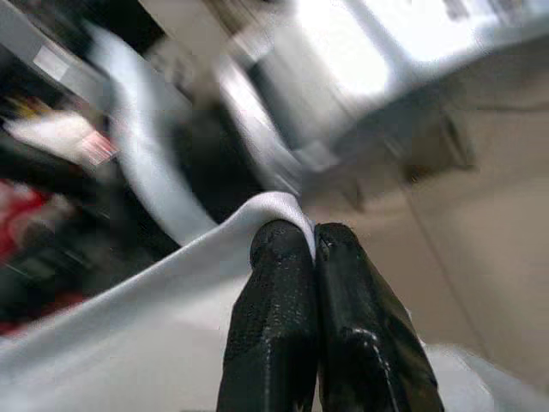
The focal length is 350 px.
nearer the camera, pixel (208, 278) or pixel (517, 238): pixel (208, 278)
pixel (322, 394) depth (from camera) (cm): 6.3
pixel (494, 275)-pixel (243, 302) closer to camera: pixel (243, 302)
estimated depth of pixel (292, 215) (cm): 8.8
sensor-to-pixel (322, 384) distance (cm): 6.3
real distance pixel (243, 302) to pixel (292, 215) (cm): 3.0
